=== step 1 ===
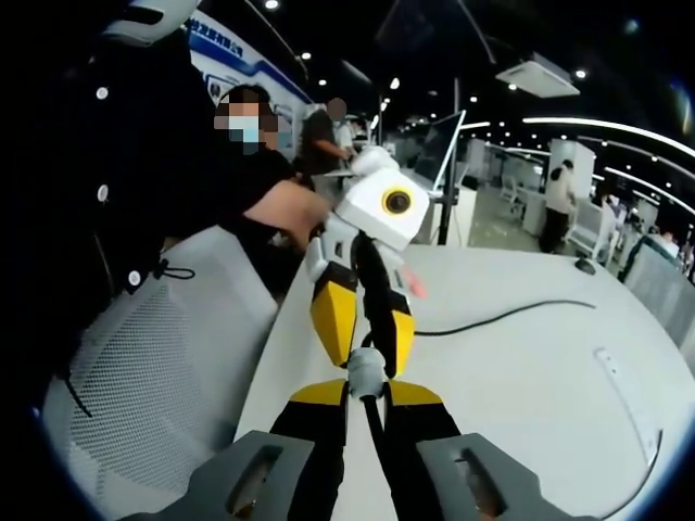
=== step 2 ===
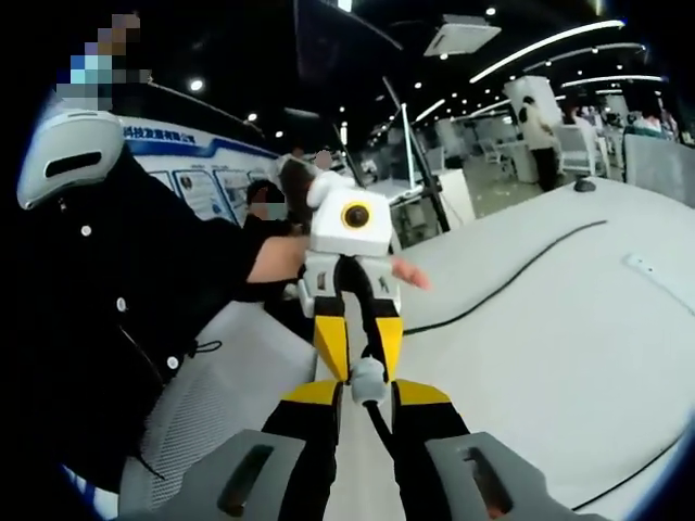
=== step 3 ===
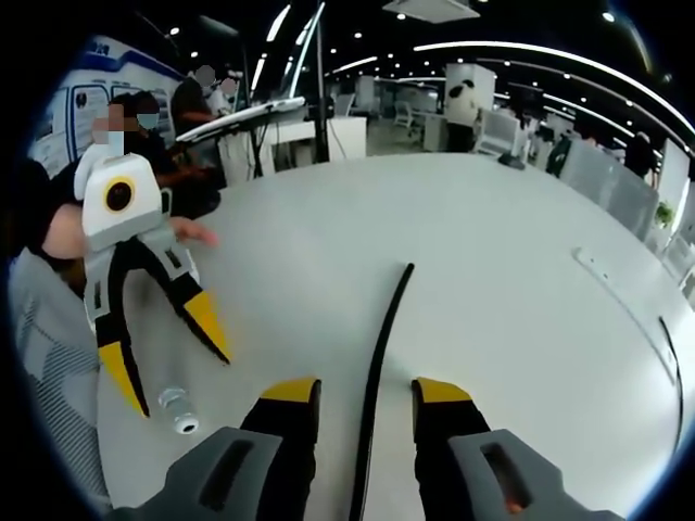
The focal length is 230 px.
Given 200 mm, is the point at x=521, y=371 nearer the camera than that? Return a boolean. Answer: True
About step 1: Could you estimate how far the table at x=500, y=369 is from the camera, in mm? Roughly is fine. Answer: 257 mm.
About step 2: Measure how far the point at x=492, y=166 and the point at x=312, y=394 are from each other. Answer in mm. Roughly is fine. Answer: 4893 mm.
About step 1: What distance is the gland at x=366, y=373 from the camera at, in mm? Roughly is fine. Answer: 109 mm.
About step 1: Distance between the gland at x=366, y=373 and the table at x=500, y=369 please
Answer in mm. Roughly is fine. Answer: 262 mm.
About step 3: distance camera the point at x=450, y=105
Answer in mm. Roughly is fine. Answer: 2483 mm.
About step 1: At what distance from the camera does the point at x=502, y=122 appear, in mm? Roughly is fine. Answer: 3540 mm.
